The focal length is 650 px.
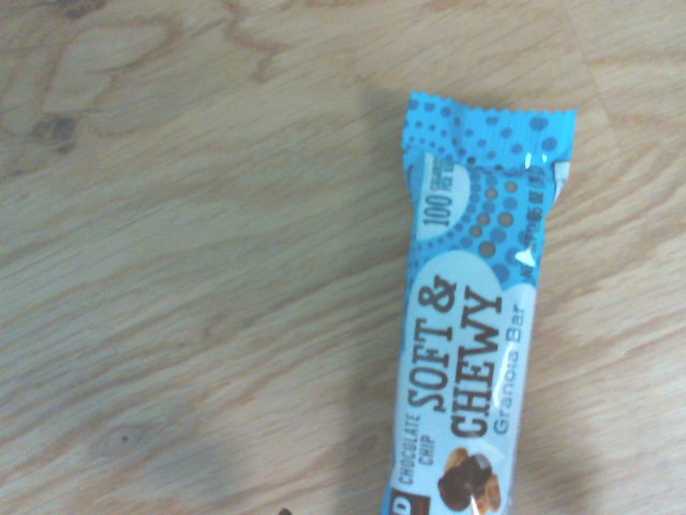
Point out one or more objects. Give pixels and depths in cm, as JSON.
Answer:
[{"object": "protein bar", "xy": [476, 321], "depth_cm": 14.7}]

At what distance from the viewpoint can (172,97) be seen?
17.2 centimetres

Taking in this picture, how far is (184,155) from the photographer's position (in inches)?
6.72

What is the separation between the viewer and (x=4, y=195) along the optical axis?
0.564 ft

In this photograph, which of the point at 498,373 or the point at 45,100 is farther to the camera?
the point at 45,100

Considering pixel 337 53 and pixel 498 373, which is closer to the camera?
pixel 498 373

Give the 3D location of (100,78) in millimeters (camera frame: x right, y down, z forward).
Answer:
(-64, -45, 173)

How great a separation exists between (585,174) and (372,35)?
65mm

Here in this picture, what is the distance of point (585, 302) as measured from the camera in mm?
163

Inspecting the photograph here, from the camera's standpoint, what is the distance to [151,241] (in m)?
0.170

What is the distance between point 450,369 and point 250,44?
98 millimetres

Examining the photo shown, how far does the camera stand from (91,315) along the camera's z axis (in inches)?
6.67

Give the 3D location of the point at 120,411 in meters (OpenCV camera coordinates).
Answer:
(-0.057, 0.041, 0.168)

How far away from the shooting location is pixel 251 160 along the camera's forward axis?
17.0cm

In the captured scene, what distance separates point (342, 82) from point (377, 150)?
2.0cm

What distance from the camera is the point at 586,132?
166 millimetres
